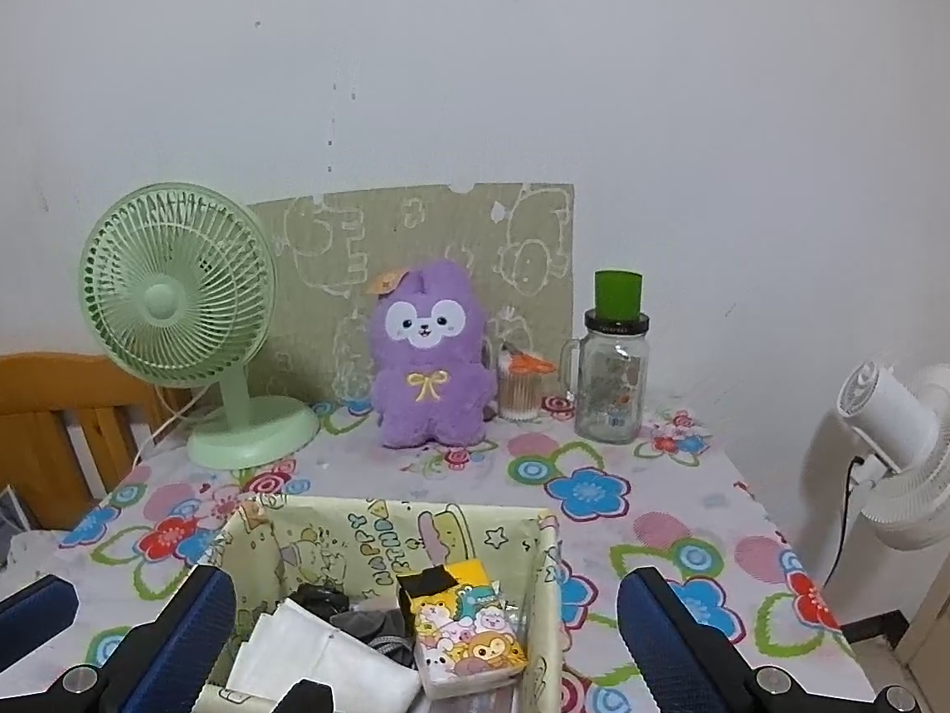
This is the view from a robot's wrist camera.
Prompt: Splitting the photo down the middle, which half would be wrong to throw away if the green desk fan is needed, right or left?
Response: left

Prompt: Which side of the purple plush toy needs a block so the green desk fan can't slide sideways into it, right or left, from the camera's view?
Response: left

